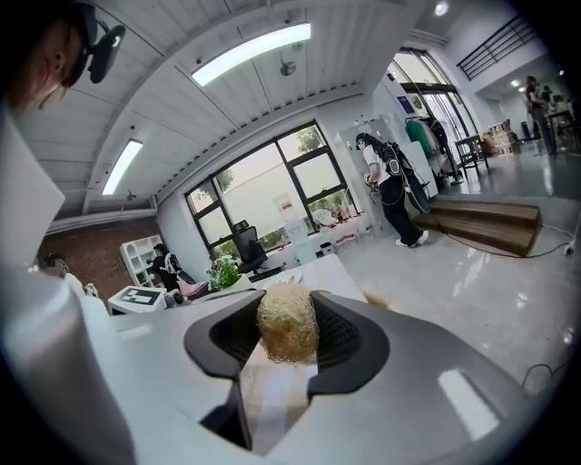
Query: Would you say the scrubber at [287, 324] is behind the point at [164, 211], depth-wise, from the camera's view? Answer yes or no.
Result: no
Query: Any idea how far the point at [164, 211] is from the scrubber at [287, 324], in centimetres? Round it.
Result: 421 centimetres
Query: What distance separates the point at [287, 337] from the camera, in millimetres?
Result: 76 millimetres
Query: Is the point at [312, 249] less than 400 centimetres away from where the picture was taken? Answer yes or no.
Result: yes
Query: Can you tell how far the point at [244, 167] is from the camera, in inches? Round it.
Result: 109 inches
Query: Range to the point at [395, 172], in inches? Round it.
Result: 48 inches
